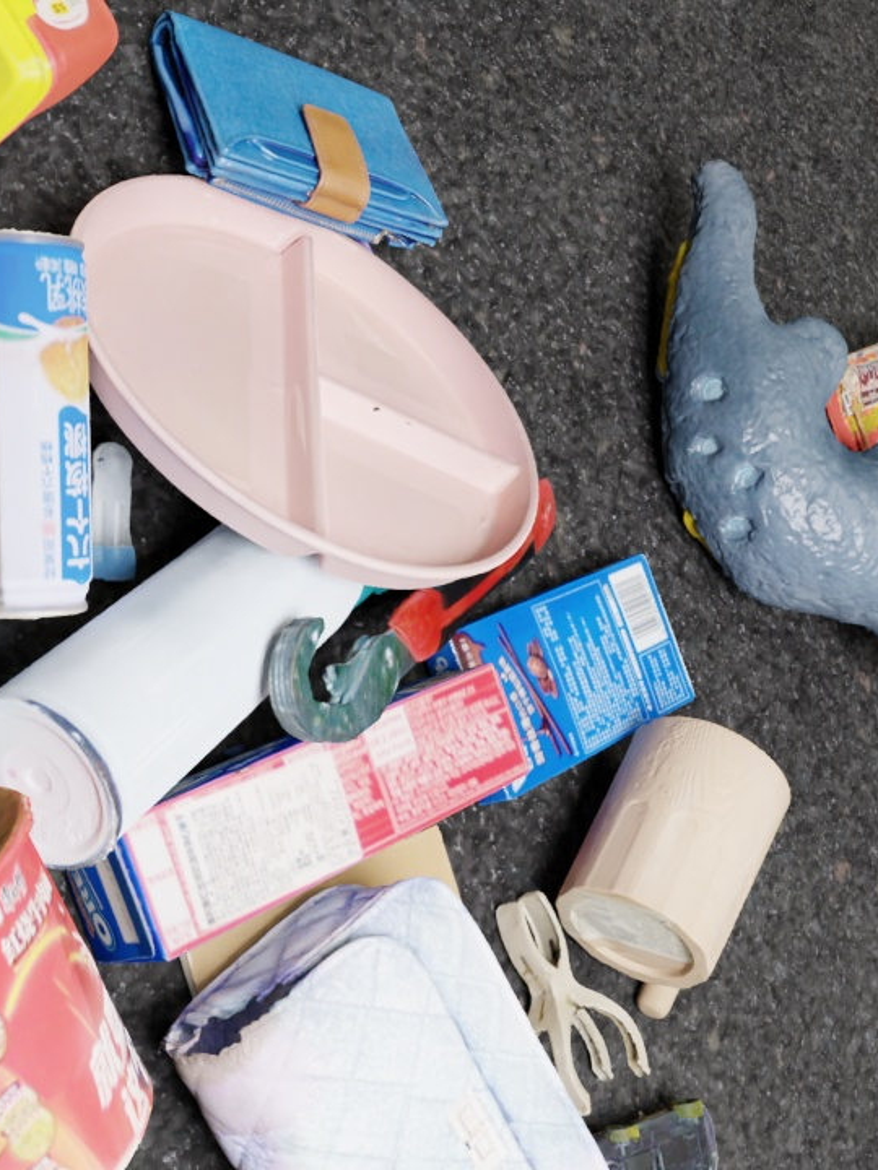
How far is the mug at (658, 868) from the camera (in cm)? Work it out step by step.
Endpoints: (761, 748), (637, 1009)
Physical size ~ 14.3 cm
Size in pixels = sqrt((761 - 637)**2 + (1009 - 748)**2) = 289 px
Focal length ~ 1490 px
Depth = focal length * physical size / size in pixels = 1490 * 14.3 / 289 = 73.7 cm
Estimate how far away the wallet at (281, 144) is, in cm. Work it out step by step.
Endpoints: (160, 84), (435, 193)
Physical size ~ 13.9 cm
Size in pixels = sqrt((435 - 160)**2 + (193 - 84)**2) = 296 px
Depth = focal length * physical size / size in pixels = 1490 * 13.9 / 296 = 70.0 cm
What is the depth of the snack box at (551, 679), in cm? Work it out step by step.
Endpoints: (430, 668), (653, 576)
Physical size ~ 12.2 cm
Size in pixels = sqrt((653 - 430)**2 + (668 - 576)**2) = 241 px
Depth = focal length * physical size / size in pixels = 1490 * 12.2 / 241 = 75.4 cm
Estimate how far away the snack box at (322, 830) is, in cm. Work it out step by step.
Endpoints: (83, 924), (510, 705)
Physical size ~ 19.8 cm
Size in pixels = sqrt((510 - 83)**2 + (924 - 705)**2) = 480 px
Depth = focal length * physical size / size in pixels = 1490 * 19.8 / 480 = 61.5 cm
